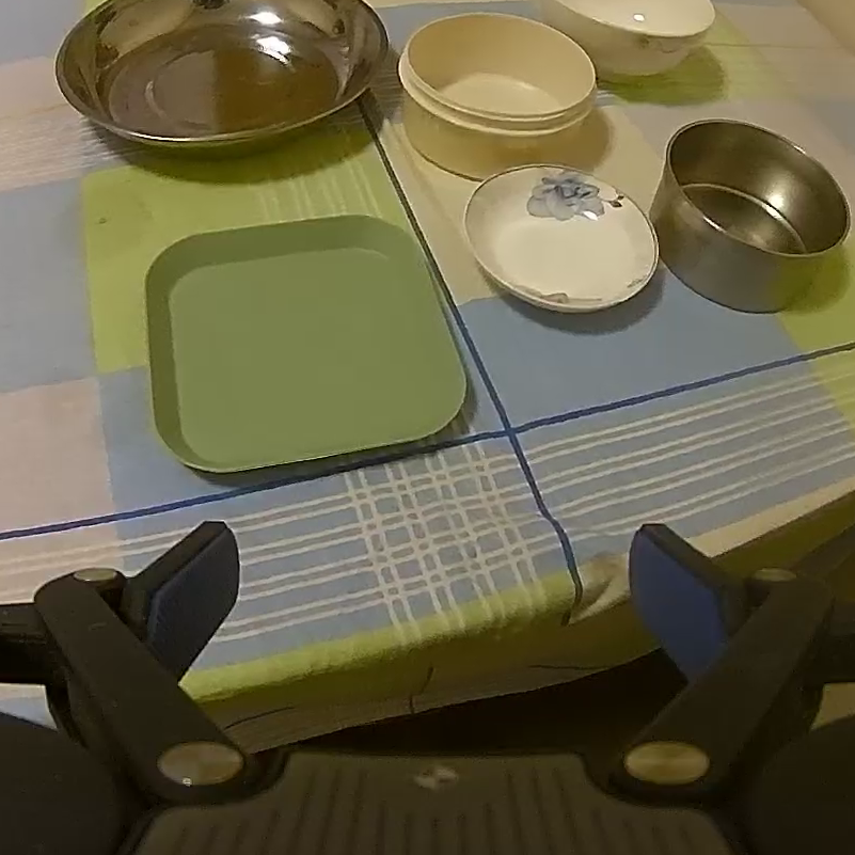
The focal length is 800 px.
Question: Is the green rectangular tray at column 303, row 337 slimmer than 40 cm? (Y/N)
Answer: Y

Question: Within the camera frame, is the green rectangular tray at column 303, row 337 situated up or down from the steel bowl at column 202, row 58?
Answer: down

